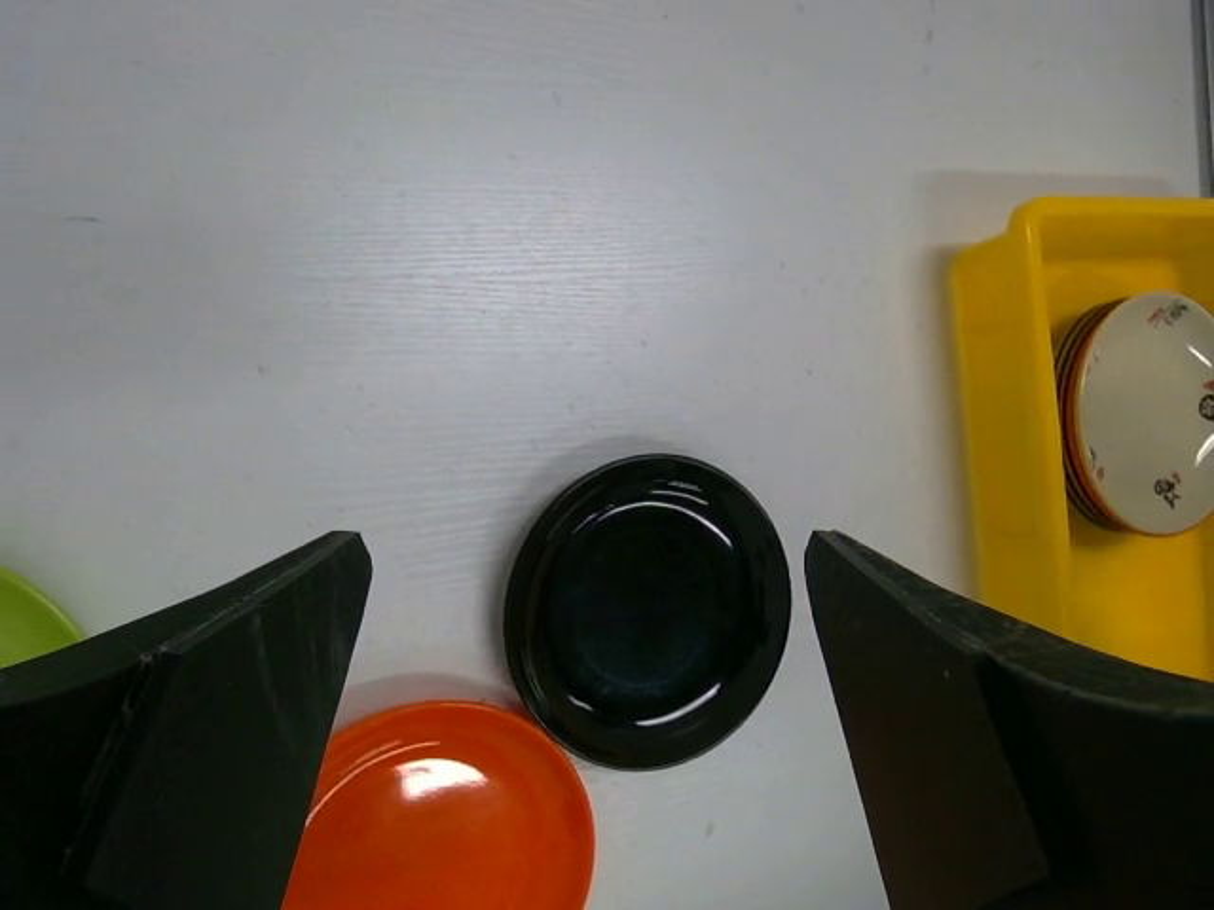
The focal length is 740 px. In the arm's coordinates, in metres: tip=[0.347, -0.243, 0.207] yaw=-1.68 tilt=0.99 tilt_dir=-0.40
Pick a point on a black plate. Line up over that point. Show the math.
Black plate: at (645, 611)
Spot straight below the gripper: (428, 520)
Offset right in the picture ≈ 0.103 m
Offset up in the picture ≈ -0.046 m
Picture right, in the arm's axes = (cos(yaw), sin(yaw)) = (cos(-1.68), sin(-1.68)) = (-0.109, -0.994)
Picture up, in the arm's axes = (-sin(yaw), cos(yaw)) = (0.994, -0.109)
Move = offset right · picture right + offset up · picture up = 0.103 · (-0.109, -0.994) + (-0.046) · (0.994, -0.109) = (-0.057, -0.097) m
Target = tip + move = (0.347, -0.243) + (-0.057, -0.097) = (0.290, -0.340) m
Distance to move = √((-0.057)² + (-0.097)²) = 0.113 m
Lined up before moving (within 0.02 m)? 0.113 ≥ 0.02, so no
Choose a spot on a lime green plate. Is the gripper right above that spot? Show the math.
Lime green plate: at (23, 611)
Spot straight below the gripper: (428, 520)
Offset right in the picture ≈ -0.144 m
Offset up in the picture ≈ -0.029 m
Picture right, in the arm's axes = (cos(yaw), sin(yaw)) = (cos(-1.68), sin(-1.68)) = (-0.109, -0.994)
Picture up, in the arm's axes = (-sin(yaw), cos(yaw)) = (0.994, -0.109)
Move = offset right · picture right + offset up · picture up = -0.144 · (-0.109, -0.994) + (-0.029) · (0.994, -0.109) = (-0.013, 0.146) m
Target = tip + move = (0.347, -0.243) + (-0.013, 0.146) = (0.334, -0.097) m
Distance to move = √((-0.013)² + 0.146²) = 0.147 m
Lined up (within 0.02 m)? 0.147 ≥ 0.02, so no
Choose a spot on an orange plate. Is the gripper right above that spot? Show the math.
Orange plate: at (446, 806)
Spot straight below the gripper: (428, 520)
Offset right in the picture ≈ 0.007 m
Offset up in the picture ≈ -0.125 m
Picture right, in the arm's axes = (cos(yaw), sin(yaw)) = (cos(-1.68), sin(-1.68)) = (-0.109, -0.994)
Picture up, in the arm's axes = (-sin(yaw), cos(yaw)) = (0.994, -0.109)
Move = offset right · picture right + offset up · picture up = 0.007 · (-0.109, -0.994) + (-0.125) · (0.994, -0.109) = (-0.125, 0.007) m
Target = tip + move = (0.347, -0.243) + (-0.125, 0.007) = (0.222, -0.236) m
Distance to move = √((-0.125)² + 0.007²) = 0.125 m
Lined up (within 0.02 m)? 0.125 ≥ 0.02, so no
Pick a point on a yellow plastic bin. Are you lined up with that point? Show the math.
Yellow plastic bin: at (996, 436)
Spot straight below the gripper: (428, 520)
Offset right in the picture ≈ 0.316 m
Offset up in the picture ≈ 0.041 m
Picture right, in the arm's axes = (cos(yaw), sin(yaw)) = (cos(-1.68), sin(-1.68)) = (-0.109, -0.994)
Picture up, in the arm's axes = (-sin(yaw), cos(yaw)) = (0.994, -0.109)
Move = offset right · picture right + offset up · picture up = 0.316 · (-0.109, -0.994) + 0.041 · (0.994, -0.109) = (0.006, -0.319) m
Target = tip + move = (0.347, -0.243) + (0.006, -0.319) = (0.353, -0.562) m
Distance to move = √(0.006² + (-0.319)²) = 0.319 m
Lined up (within 0.02 m)? 0.319 ≥ 0.02, so no
